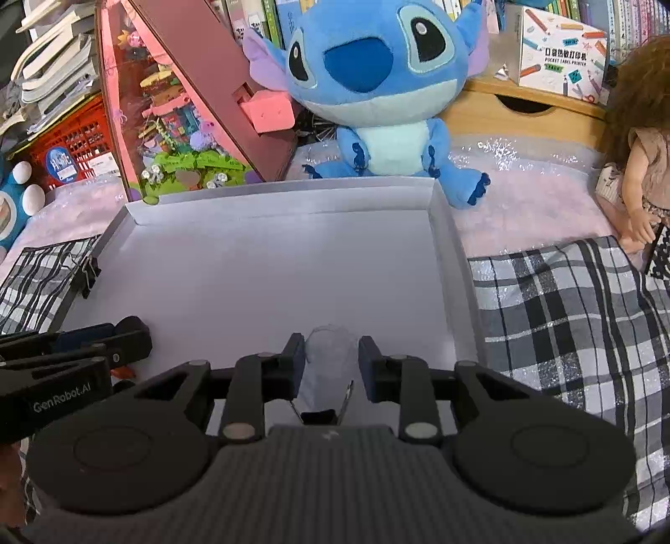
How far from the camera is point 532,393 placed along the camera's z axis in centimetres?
6.3

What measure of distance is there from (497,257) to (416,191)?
0.080 metres

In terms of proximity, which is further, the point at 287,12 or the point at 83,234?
the point at 83,234

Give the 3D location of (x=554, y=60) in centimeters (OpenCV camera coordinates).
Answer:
(23.7, -22.0, 21.1)

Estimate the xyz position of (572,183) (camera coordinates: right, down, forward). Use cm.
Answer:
(25.9, -8.9, 25.3)

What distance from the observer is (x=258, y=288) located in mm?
211

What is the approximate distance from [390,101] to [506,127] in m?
0.174

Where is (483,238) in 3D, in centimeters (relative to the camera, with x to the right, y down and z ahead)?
(11.9, -2.2, 22.4)

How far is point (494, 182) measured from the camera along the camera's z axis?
264 millimetres

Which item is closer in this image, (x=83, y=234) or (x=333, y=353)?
(x=333, y=353)

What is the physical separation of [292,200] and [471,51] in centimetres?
19.8

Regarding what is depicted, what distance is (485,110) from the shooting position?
0.886ft

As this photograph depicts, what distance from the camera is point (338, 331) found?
18.4 centimetres

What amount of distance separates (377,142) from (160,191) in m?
0.220

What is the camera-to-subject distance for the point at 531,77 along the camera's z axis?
0.774 feet

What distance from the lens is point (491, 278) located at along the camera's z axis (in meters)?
0.198

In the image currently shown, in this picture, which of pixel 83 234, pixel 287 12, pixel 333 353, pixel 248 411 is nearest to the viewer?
pixel 248 411

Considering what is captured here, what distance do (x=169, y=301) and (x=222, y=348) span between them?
65 millimetres

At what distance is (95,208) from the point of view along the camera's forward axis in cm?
32.9

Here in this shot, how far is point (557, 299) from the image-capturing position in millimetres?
164

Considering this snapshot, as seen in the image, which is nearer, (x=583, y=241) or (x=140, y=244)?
(x=583, y=241)

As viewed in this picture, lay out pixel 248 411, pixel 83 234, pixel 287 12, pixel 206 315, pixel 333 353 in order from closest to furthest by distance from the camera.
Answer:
pixel 248 411
pixel 333 353
pixel 206 315
pixel 287 12
pixel 83 234

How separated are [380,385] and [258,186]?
19.9 cm
